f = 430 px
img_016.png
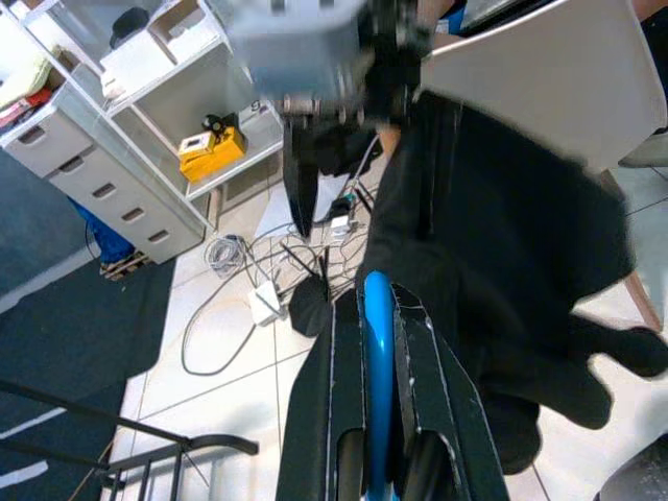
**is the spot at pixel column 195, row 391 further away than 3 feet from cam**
yes

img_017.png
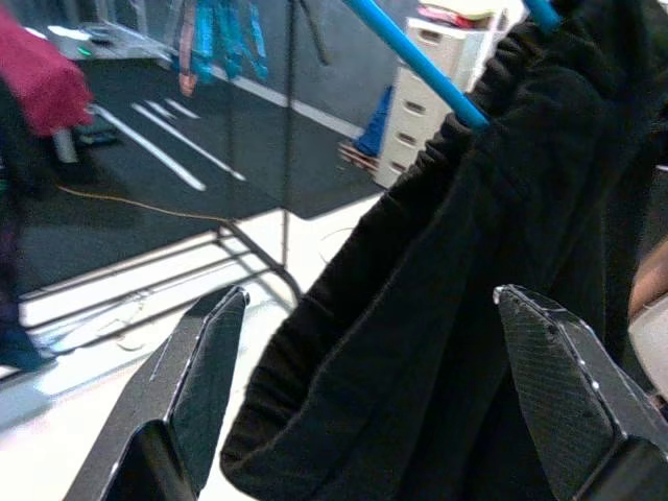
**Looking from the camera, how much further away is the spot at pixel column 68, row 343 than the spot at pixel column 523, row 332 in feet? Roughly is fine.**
3 feet

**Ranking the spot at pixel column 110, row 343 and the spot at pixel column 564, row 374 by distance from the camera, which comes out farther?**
the spot at pixel column 110, row 343

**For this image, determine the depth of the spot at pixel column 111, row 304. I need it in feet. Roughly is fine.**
4 feet

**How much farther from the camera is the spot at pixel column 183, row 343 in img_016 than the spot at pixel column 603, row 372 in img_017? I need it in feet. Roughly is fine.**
4 feet

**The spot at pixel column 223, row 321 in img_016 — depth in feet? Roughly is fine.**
5 feet

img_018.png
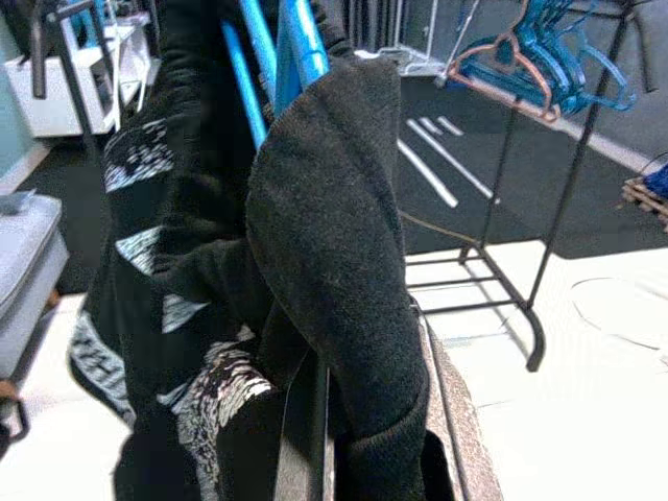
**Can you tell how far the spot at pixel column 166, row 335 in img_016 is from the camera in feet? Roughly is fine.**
5 feet

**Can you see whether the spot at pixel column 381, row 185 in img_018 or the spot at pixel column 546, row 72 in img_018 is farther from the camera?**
the spot at pixel column 546, row 72 in img_018

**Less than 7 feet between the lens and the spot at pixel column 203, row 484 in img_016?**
yes

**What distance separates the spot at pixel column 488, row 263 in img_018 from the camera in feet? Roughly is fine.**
4 feet

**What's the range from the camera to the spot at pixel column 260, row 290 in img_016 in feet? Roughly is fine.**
4 feet

